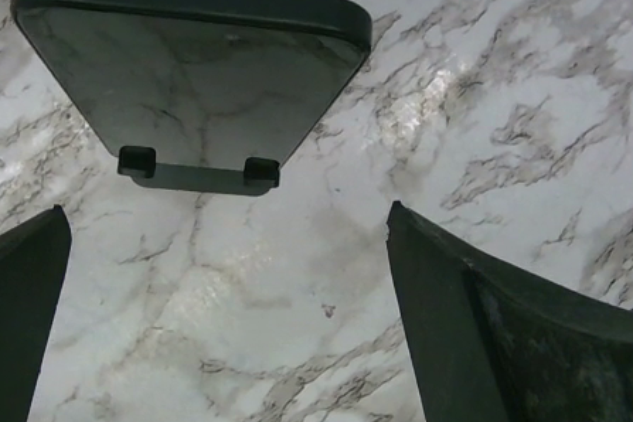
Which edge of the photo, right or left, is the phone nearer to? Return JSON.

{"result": "left"}

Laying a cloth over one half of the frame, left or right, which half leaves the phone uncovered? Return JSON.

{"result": "right"}

